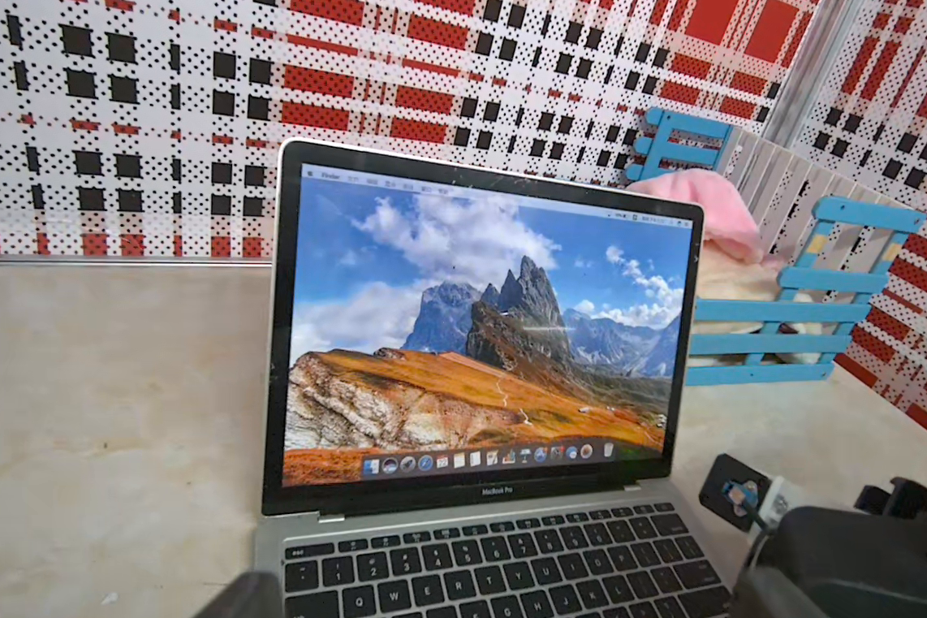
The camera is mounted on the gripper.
1. From the camera, how far is the laptop at 479,535?
Close to 13.7 inches.
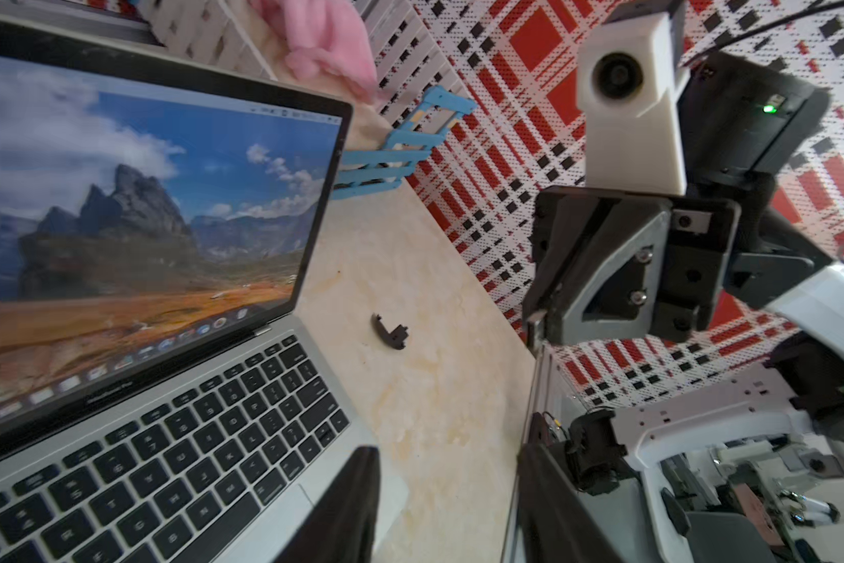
2. From the camera, how far is the laptop at 161,427?
Close to 9.2 inches.
